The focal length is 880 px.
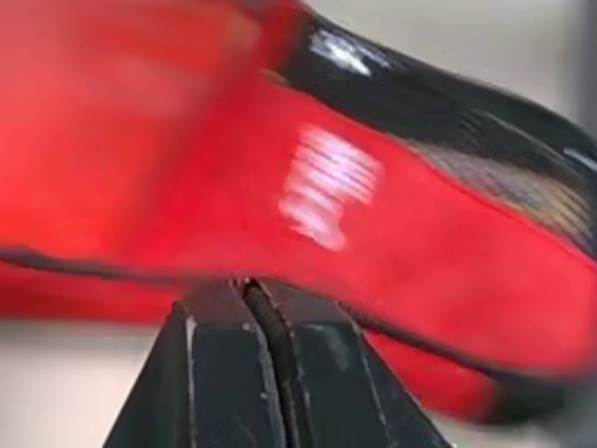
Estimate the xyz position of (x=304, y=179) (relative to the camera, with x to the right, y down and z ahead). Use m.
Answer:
(0.001, -0.011, 0.229)

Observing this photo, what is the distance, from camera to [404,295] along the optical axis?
21.8 cm

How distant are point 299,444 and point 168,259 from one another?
0.470ft

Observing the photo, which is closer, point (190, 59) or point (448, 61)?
point (190, 59)

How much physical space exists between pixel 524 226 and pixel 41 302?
12.8cm

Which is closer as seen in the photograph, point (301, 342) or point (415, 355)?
point (301, 342)

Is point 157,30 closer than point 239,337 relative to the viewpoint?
No

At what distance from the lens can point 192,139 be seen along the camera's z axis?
23.6cm

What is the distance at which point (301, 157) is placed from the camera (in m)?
0.233

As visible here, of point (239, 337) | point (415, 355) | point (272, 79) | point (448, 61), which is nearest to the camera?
point (239, 337)

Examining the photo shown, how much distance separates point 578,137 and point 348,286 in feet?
0.331

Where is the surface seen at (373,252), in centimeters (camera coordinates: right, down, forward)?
(1.8, 0.7, 22.3)

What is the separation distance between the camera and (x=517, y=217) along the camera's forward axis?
0.799 feet

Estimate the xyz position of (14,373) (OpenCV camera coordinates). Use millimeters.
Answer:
(-61, 33, 184)

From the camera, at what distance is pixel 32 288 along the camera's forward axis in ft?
0.602

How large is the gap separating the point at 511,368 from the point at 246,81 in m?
0.104

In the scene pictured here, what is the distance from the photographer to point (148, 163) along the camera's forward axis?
0.746 ft

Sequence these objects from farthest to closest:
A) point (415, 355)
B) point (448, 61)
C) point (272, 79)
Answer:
point (448, 61) → point (272, 79) → point (415, 355)

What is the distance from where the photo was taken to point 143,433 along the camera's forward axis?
7.1cm

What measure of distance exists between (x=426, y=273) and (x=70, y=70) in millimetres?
110

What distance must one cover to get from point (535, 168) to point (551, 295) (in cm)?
4.4

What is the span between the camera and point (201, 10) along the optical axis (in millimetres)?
273

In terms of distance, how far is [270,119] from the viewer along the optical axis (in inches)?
9.40
